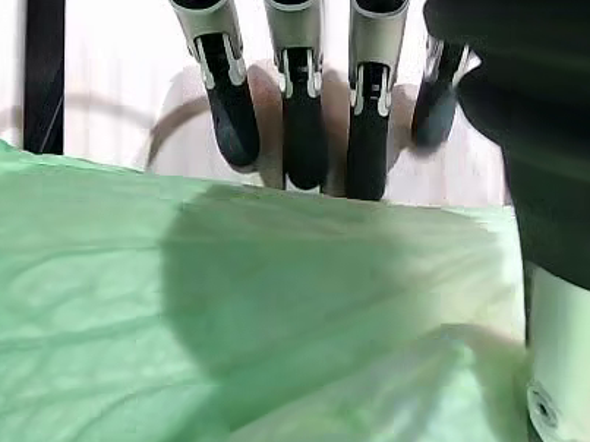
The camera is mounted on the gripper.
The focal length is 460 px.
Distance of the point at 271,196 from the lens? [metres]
Roughly 0.136 m.
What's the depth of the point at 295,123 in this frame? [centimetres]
Roughly 15.8 cm.
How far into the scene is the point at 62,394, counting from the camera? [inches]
Roughly 3.8 in.
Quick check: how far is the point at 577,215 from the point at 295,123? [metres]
Roughly 0.114 m.
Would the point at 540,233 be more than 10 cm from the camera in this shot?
No.
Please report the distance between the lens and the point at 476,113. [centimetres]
Roughly 6.5 cm.
